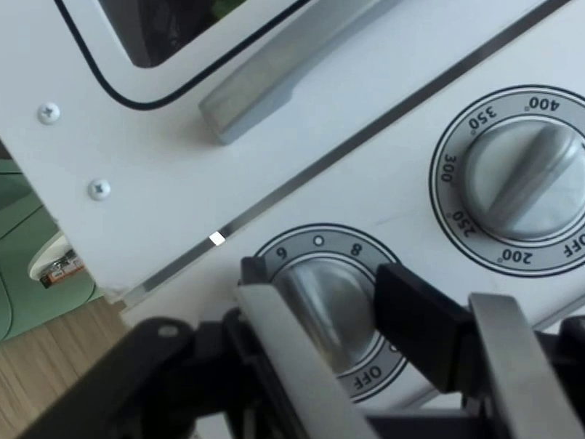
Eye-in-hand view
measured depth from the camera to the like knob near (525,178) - 19 centimetres
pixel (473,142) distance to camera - 19 centimetres
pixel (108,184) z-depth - 20 centimetres
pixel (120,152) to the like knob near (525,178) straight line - 14 centimetres
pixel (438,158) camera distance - 19 centimetres
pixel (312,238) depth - 19 centimetres
